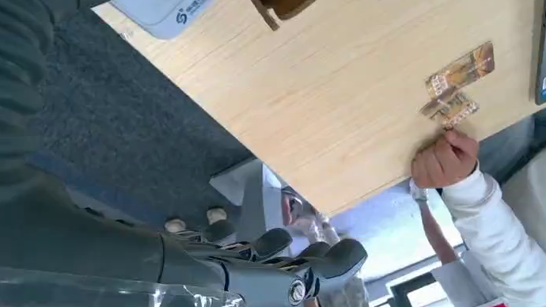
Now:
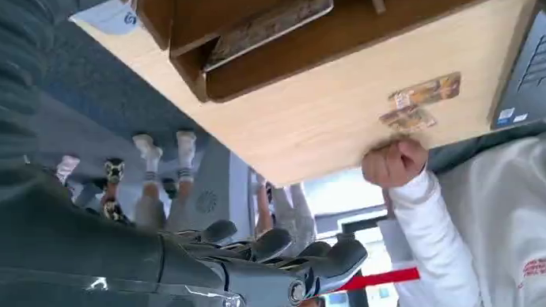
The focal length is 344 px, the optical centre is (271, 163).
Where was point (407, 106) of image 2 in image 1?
[446, 90]
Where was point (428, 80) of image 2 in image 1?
[461, 55]
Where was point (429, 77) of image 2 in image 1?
[461, 53]
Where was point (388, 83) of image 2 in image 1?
[422, 65]
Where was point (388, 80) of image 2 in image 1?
[422, 61]
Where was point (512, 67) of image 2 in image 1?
[543, 24]
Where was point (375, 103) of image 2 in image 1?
[413, 91]
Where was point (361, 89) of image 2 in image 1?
[397, 76]
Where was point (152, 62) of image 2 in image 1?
[197, 76]
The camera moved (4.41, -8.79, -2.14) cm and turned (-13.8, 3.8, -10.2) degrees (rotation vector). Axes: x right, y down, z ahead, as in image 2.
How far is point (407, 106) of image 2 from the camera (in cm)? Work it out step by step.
Same point in image 1: (446, 90)
Lens distortion: small
With the camera's turn undone = (446, 90) rotated by (13.8, -3.8, 10.2) degrees = (447, 34)
Disparity in y = 34 - 106 = -72 px
Pixels from centre = 34 - 163 = -129 px
Depth = (focal length * move down - pixels from centre * move ahead) / disparity = (344 * (-8.79) - (-129) * (-2.14)) / (-72) = (-3023.76 - 276.06) / (-72) = -3299.82 / (-72) = 45.8 cm
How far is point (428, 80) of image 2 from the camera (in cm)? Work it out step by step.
Same point in image 1: (461, 55)
Lens distortion: small
With the camera's turn undone = (461, 55) rotated by (13.8, -3.8, 10.2) degrees = (474, -1)
Disparity in y = -1 - 80 = -81 px
Pixels from centre = -1 - 163 = -164 px
Depth = (focal length * move down - pixels from centre * move ahead) / disparity = (344 * (-8.79) - (-164) * (-2.14)) / (-81) = (-3023.76 - 350.96) / (-81) = -3374.72 / (-81) = 41.7 cm
